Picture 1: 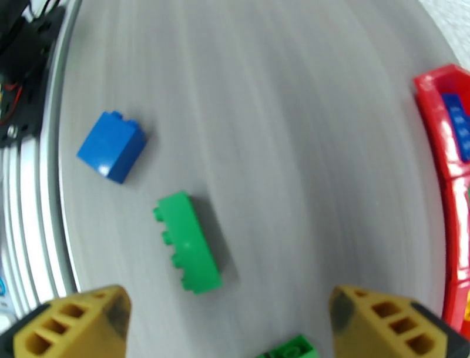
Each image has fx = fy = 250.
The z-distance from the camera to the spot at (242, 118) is 194 millimeters.
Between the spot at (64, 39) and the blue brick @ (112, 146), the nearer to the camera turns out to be the blue brick @ (112, 146).
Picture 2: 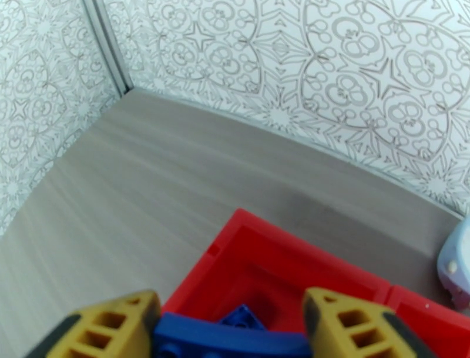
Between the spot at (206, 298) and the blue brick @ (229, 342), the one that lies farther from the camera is the spot at (206, 298).
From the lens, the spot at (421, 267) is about 185 millimeters away.
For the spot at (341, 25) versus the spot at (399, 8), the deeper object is the spot at (341, 25).
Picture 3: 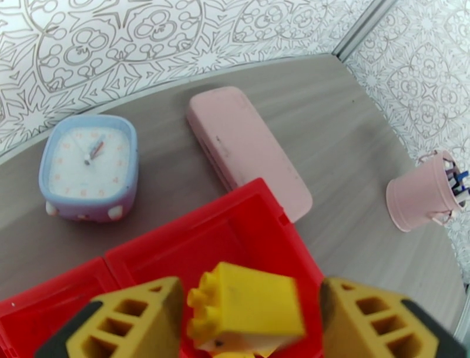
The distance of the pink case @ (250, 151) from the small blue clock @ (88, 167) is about 153 millimeters.
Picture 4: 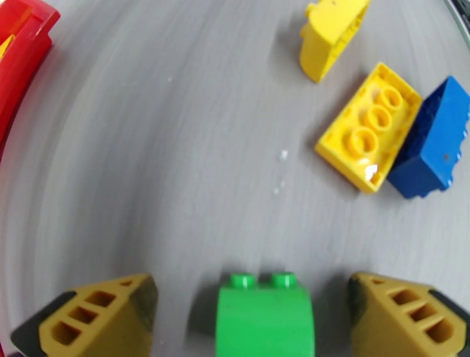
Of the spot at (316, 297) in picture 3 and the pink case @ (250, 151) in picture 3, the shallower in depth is the spot at (316, 297) in picture 3.
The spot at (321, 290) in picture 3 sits 90 millimeters from the camera.
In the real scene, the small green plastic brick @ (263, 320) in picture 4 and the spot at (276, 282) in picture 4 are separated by 19 millimeters, point to point.
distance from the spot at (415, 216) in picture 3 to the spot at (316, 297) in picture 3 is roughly 237 millimeters
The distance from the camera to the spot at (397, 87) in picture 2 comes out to 192 millimeters.
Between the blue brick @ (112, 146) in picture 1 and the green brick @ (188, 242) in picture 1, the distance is 80 millimeters.
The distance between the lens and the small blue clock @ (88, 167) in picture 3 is 171 millimeters.
